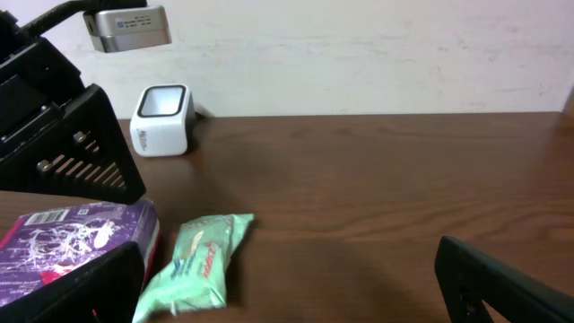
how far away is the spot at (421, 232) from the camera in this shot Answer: Looks like 322 millimeters.
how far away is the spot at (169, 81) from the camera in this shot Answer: Looks like 572 millimeters.
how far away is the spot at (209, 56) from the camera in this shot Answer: Looks like 547 millimeters.
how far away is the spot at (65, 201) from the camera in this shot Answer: Looks like 386 millimeters.
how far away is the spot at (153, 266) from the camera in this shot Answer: Looks like 292 millimeters.
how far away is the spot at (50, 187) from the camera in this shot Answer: Looks like 152 millimeters.
